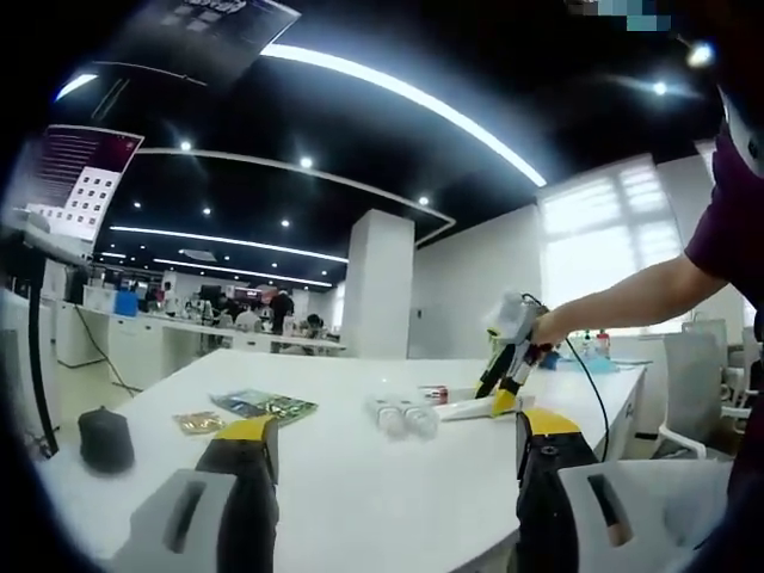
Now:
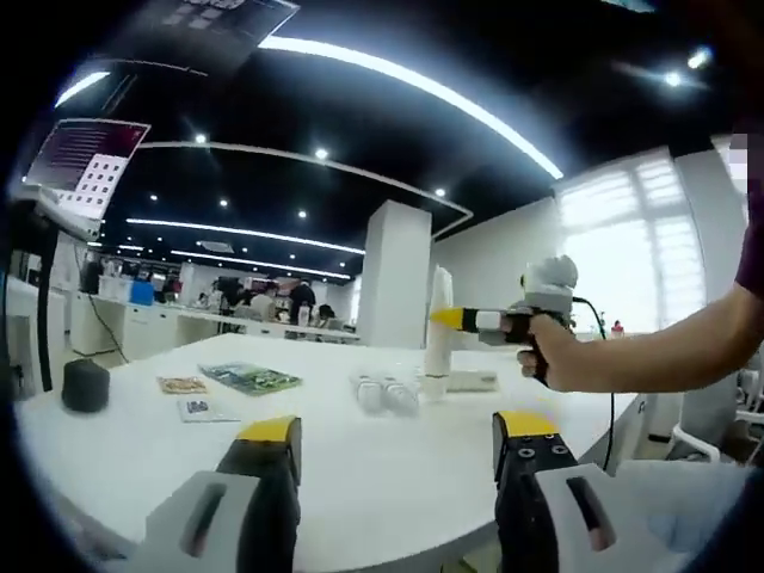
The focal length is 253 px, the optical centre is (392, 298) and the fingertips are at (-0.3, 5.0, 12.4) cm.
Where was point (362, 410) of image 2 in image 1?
[382, 436]
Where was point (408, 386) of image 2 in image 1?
[425, 408]
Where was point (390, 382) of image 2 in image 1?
[408, 406]
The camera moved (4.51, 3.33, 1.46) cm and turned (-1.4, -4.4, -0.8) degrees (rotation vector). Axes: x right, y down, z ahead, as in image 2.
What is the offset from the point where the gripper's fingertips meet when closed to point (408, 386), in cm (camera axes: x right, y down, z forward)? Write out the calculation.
Match in image 1: (425, 408)
Lens distortion: small
With the camera's turn undone = (425, 408) rotated by (1.4, 4.4, 0.8) degrees = (443, 403)
Parallax in x = 443 - 408 = 35 px
Pixels from centre = 443 - 392 = 51 px
Depth = (focal length * move right - pixels from centre * move ahead) / parallax = (253 * 4.51 - 51 * 1.46) / 35 = (1141.03 - 74.46) / 35 = 1066.57 / 35 = 30.5 cm
Right of the camera ~ 2.1 cm
Down from the camera ~ 11.0 cm
Offset = (right, down, depth) - fingertips = (2.1, 11.0, 30.5) - (-0.3, 5.0, 12.4) = (2.4, 6.0, 18.1) cm
Would closing now pinch that exact spot? no
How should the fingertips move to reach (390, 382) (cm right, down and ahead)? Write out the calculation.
Match in image 1: (408, 406)
Lens distortion: small
With the camera's turn undone = (408, 406) rotated by (1.4, 4.4, 0.8) degrees = (426, 400)
Parallax in x = 426 - 390 = 36 px
Pixels from centre = 426 - 392 = 34 px
Depth = (focal length * move right - pixels from centre * move ahead) / parallax = (253 * 4.51 - 34 * 1.46) / 36 = (1141.03 - 49.64) / 36 = 1091.39 / 36 = 30.3 cm
Right of the camera ~ -0.2 cm
Down from the camera ~ 10.4 cm
Offset = (right, down, depth) - fingertips = (-0.2, 10.4, 30.3) - (-0.3, 5.0, 12.4) = (0.1, 5.4, 17.9) cm
Would closing now pinch that exact spot? no
